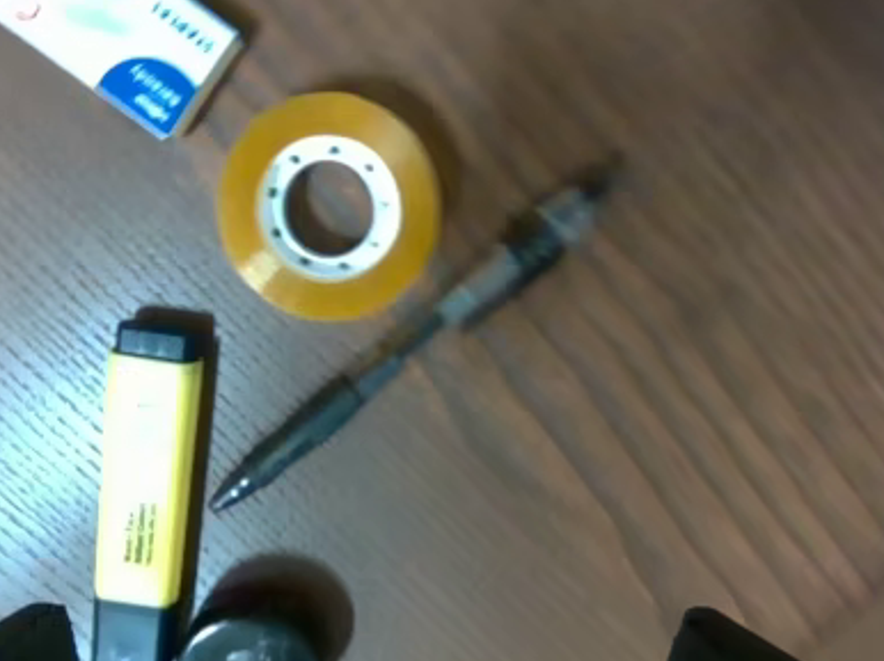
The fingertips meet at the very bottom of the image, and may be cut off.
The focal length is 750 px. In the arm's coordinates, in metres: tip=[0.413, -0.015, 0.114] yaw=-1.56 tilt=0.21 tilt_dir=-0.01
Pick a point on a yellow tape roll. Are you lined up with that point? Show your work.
Yellow tape roll: pixel (321, 129)
Spot straight below the gripper: (360, 401)
Error right in the image ~ -0.009 m
Error up in the image ~ 0.072 m
Image right, in the arm's axes = (cos(yaw), sin(yaw)) = (cos(-1.56), sin(-1.56)) = (0.011, -1.000)
Image up, in the arm's axes = (-sin(yaw), cos(yaw)) = (1.000, 0.011)
Move = error right * image right + error up * image up = -0.009 * (0.011, -1.000) + 0.072 * (1.000, 0.011) = (0.072, 0.010) m
New position = tip + move = (0.413, -0.015) + (0.072, 0.010) = (0.485, -0.005) m
Length of the move = sqrt(0.072**2 + 0.010**2) = 0.073 m
Lined up (within 0.02 m)? 0.073 >= 0.02, so no
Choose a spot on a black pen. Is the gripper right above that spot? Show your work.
Black pen: pixel (555, 225)
Spot straight below the gripper: (360, 401)
Error right in the image ~ 0.052 m
Error up in the image ~ 0.049 m
Image right, in the arm's axes = (cos(yaw), sin(yaw)) = (cos(-1.56), sin(-1.56)) = (0.011, -1.000)
Image up, in the arm's axes = (-sin(yaw), cos(yaw)) = (1.000, 0.011)
Move = error right * image right + error up * image up = 0.052 * (0.011, -1.000) + 0.049 * (1.000, 0.011) = (0.050, -0.051) m
New position = tip + move = (0.413, -0.015) + (0.050, -0.051) = (0.463, -0.066) m
Length of the move = sqrt(0.050**2 + (-0.051)**2) = 0.071 m
Lined up (within 0.02 m)? 0.071 >= 0.02, so no
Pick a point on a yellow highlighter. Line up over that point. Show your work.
Yellow highlighter: pixel (154, 385)
Spot straight below the gripper: (360, 401)
Error right in the image ~ -0.056 m
Error up in the image ~ 0.006 m
Image right, in the arm's axes = (cos(yaw), sin(yaw)) = (cos(-1.56), sin(-1.56)) = (0.011, -1.000)
Image up, in the arm's axes = (-sin(yaw), cos(yaw)) = (1.000, 0.011)
Move = error right * image right + error up * image up = -0.056 * (0.011, -1.000) + 0.006 * (1.000, 0.011) = (0.005, 0.056) m
New position = tip + move = (0.413, -0.015) + (0.005, 0.056) = (0.418, 0.041) m
Length of the move = sqrt(0.005**2 + 0.056**2) = 0.056 m
Lined up before the move (within 0.02 m)? 0.056 >= 0.02, so no
